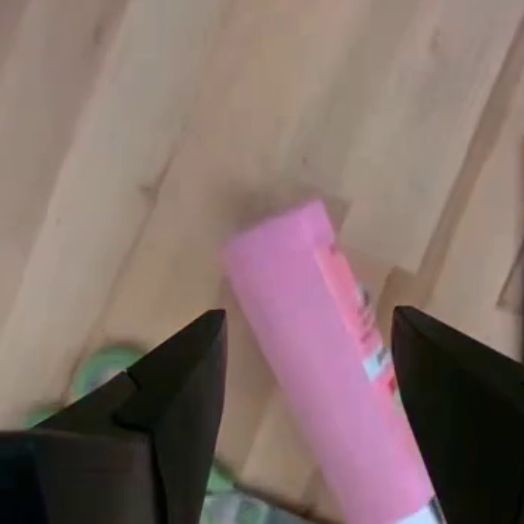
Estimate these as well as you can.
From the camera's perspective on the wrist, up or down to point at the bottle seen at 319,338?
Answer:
It's down.
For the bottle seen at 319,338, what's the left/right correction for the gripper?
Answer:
About 0.8cm right.
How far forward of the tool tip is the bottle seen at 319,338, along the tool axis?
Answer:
About 7.4cm, forward only.
